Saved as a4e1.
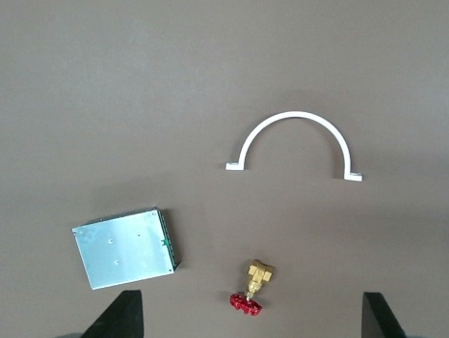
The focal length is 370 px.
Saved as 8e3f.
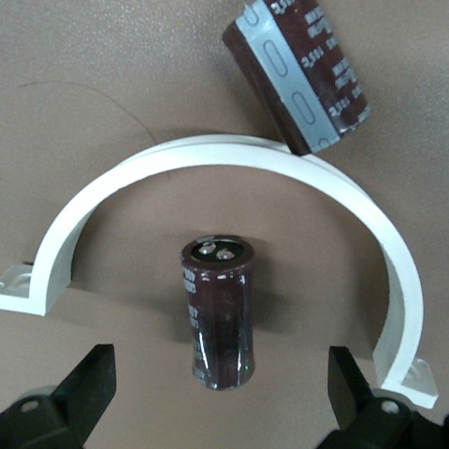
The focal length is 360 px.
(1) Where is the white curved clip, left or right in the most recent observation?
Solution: left
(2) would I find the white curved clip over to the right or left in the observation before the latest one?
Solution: right
